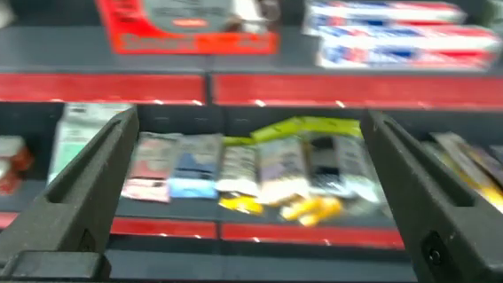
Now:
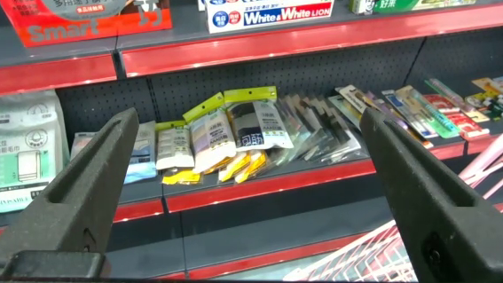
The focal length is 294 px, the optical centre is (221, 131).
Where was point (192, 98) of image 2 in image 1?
[268, 118]
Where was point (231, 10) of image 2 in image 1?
[355, 45]
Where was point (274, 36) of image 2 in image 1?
[397, 82]
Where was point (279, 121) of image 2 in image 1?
[362, 166]
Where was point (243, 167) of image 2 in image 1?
[312, 209]
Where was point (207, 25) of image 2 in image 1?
[314, 56]
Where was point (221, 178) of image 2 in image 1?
[285, 216]
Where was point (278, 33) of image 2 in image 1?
[403, 79]
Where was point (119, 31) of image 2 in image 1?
[213, 49]
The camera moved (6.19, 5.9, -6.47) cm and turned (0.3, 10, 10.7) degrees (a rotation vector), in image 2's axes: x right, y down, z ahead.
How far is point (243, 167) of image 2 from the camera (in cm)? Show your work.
In image 1: (312, 209)
Lens distortion: small
Without the rotation = (312, 209) rotated by (-0.3, -10, -10.7) degrees = (271, 195)
Parallax in x = 271 - 243 = 28 px
Pixels from centre = 271 - 221 = 50 px
Depth = (focal length * move right - pixels from centre * move ahead) / parallax = (294 * 6.19 - 50 * (-6.47)) / 28 = (1819.86 - (-323.5)) / 28 = 2143.36 / 28 = 76.5 cm
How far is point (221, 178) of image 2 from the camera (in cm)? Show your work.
In image 1: (285, 216)
Lens distortion: small
Without the rotation = (285, 216) rotated by (-0.3, -10, -10.7) degrees = (247, 207)
Parallax in y = 207 - 178 = 29 px
Pixels from centre = 207 - 131 = 76 px
Depth = (focal length * move down - pixels from centre * move ahead) / parallax = (294 * 5.9 - 76 * (-6.47)) / 29 = (1734.6 - (-491.72)) / 29 = 2226.32 / 29 = 76.8 cm
